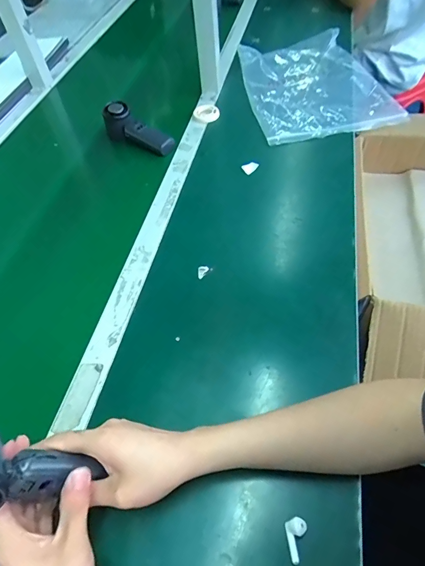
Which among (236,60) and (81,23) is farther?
(81,23)

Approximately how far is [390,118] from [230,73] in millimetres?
374

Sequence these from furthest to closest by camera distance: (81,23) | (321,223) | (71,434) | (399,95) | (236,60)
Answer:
(399,95) → (81,23) → (236,60) → (321,223) → (71,434)

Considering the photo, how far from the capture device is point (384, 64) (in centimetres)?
124.8

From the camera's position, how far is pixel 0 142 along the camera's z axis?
80.8 centimetres

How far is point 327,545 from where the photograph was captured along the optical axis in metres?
0.35

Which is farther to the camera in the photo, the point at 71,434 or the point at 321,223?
the point at 321,223

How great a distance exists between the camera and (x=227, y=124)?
79.4 centimetres

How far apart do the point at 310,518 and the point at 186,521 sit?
0.12 m

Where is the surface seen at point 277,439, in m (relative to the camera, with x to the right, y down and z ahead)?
(0.062, 0.150, 0.359)

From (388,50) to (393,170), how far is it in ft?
2.13

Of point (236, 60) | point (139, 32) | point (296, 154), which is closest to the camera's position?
point (296, 154)

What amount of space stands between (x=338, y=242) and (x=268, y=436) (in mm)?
334

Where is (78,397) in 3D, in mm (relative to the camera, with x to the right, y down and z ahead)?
(-161, 138, 450)

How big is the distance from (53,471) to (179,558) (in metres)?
0.14

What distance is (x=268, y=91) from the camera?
2.626 ft

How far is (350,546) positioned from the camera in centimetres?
35.0

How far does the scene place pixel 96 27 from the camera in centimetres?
111.8

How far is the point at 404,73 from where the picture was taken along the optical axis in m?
1.27

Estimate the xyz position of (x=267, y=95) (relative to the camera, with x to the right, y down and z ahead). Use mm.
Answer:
(117, -398, 792)

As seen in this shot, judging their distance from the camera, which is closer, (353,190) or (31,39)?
(353,190)

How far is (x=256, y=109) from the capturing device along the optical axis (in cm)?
78.6

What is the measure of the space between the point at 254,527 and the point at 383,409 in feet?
0.56
